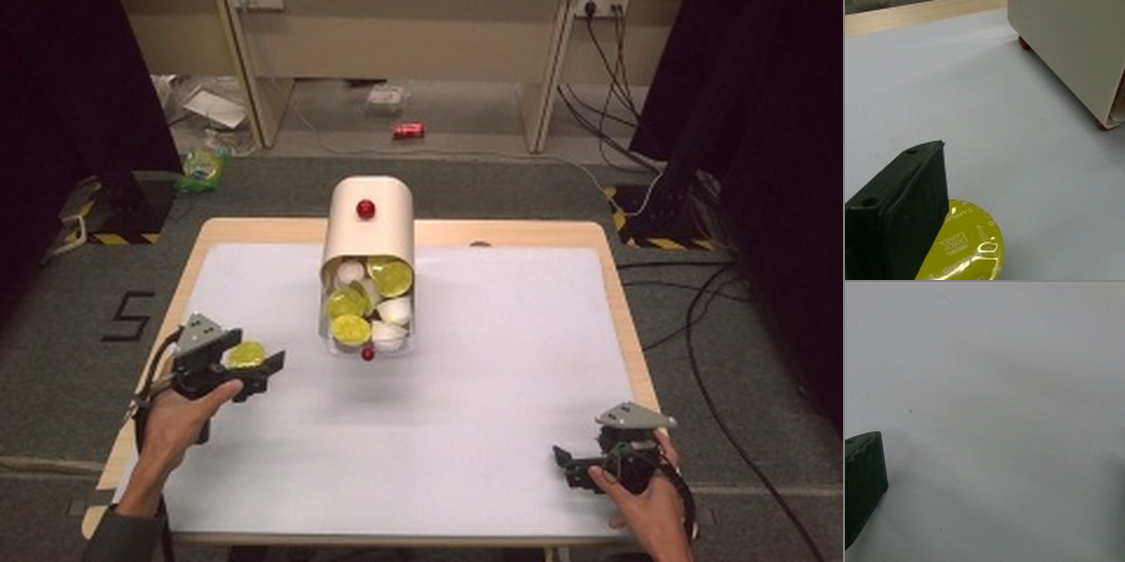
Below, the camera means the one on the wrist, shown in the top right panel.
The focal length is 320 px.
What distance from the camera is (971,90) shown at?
0.272 meters

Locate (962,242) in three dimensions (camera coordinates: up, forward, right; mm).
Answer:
(-45, 145, -9)

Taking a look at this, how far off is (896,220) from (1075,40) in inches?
7.05

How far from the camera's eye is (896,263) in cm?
7.3

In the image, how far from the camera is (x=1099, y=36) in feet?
0.603

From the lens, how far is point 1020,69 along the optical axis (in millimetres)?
288

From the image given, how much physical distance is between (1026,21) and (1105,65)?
0.105 metres

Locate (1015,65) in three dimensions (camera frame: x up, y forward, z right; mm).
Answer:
(69, 293, 29)

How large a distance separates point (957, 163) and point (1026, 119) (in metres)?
0.064

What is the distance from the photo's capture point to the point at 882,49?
1.047 ft

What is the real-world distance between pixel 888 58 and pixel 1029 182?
185 millimetres

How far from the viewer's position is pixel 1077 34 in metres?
0.205

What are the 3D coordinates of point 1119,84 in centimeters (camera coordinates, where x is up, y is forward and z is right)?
(3.4, 18.3, 8.2)

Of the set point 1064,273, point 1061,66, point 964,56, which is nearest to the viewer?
point 1064,273

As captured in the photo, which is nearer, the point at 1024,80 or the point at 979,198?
the point at 979,198

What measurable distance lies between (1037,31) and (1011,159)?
11.1 cm

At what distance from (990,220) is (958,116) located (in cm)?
11.7

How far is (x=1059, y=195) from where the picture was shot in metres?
0.198

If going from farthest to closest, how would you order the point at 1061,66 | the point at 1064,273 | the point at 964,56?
the point at 964,56, the point at 1061,66, the point at 1064,273

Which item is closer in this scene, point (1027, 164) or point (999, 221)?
point (999, 221)

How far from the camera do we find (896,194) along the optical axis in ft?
0.245

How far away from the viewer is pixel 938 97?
0.878 ft

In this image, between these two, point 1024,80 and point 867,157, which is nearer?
point 867,157
